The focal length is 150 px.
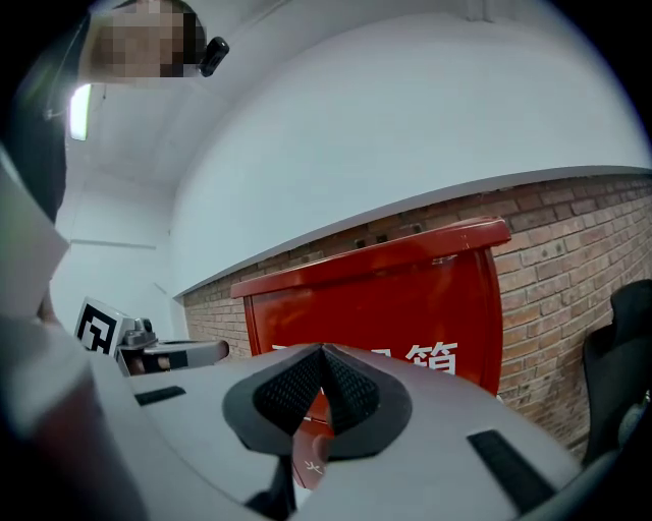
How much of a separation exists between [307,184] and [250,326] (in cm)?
46.8

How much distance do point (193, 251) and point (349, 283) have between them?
1385 millimetres

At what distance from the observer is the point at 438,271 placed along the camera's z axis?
0.11 m

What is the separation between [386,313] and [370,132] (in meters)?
0.54

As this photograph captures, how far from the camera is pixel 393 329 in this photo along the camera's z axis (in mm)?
123

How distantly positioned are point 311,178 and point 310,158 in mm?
93

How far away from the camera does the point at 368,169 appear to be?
15.65 inches

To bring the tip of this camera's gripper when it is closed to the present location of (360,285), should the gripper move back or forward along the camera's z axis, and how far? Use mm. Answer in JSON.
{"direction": "forward", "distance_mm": 31}

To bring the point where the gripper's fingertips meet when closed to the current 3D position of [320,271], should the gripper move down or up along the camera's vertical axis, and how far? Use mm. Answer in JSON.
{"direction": "up", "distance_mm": 45}

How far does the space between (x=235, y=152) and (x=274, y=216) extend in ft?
2.31

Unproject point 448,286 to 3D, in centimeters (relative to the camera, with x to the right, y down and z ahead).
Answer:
(9.9, 1.9, 10.4)

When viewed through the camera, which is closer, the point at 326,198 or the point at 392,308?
the point at 392,308

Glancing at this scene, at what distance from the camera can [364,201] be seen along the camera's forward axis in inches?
15.76

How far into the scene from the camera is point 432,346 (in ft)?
0.35

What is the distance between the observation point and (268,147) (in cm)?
62.4

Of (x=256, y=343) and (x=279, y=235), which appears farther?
(x=279, y=235)

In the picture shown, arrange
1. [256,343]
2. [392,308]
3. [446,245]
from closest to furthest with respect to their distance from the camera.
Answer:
[446,245], [392,308], [256,343]

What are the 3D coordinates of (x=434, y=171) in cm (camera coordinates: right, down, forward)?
(27.9, -23.6, 31.2)

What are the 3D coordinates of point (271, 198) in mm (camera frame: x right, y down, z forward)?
(-220, -262, 580)

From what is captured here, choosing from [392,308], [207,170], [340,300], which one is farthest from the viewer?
[207,170]

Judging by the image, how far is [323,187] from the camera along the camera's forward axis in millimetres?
465

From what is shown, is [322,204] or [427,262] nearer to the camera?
[427,262]

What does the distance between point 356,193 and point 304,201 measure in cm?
18.2

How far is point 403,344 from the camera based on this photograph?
0.12 metres

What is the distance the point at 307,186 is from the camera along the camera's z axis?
497 millimetres

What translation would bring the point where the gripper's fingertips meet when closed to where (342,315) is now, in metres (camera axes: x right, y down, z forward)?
(0.024, -0.001, 0.039)

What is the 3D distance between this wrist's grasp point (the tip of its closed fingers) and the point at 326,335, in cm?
5.2
